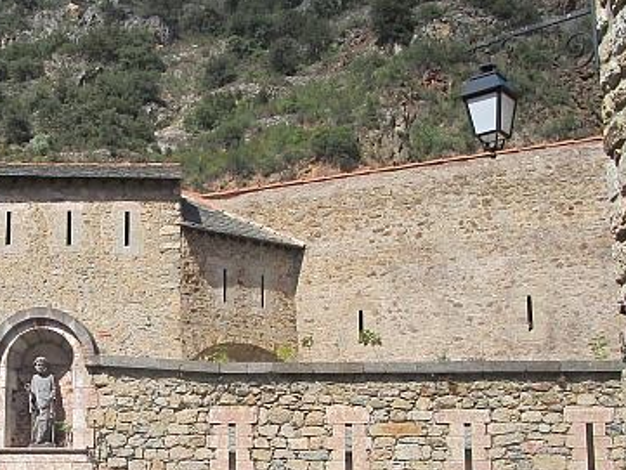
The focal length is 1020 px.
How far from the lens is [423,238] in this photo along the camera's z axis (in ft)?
81.3

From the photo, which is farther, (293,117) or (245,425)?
(293,117)

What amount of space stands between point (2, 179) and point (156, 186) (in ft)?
10.7

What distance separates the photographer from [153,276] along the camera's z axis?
21.1 m

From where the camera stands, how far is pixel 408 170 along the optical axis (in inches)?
996

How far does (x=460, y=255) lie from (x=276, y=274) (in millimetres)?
4291

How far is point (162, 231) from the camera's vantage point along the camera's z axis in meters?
21.3

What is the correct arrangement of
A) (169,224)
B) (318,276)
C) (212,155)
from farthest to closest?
(212,155) > (318,276) > (169,224)

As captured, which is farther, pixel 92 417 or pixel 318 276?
pixel 318 276

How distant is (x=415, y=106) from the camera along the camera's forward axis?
4887cm

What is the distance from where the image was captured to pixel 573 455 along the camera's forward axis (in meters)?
12.1

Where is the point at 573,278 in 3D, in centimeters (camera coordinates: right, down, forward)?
(585, 104, 2430)

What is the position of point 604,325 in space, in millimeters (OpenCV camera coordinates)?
(6516, 2091, 24103)

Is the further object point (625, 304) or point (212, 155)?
point (212, 155)

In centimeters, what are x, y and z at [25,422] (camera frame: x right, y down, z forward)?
(-366, 237, 1253)

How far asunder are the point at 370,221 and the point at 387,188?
36.2 inches

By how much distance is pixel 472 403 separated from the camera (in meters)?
12.1

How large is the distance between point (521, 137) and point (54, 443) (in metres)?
33.6

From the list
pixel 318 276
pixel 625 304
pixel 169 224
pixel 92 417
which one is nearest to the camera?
pixel 625 304

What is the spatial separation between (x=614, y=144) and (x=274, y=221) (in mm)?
20476

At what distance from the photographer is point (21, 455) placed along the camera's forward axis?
11.6m

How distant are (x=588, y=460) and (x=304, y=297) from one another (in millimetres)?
13355

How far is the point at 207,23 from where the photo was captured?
228 feet
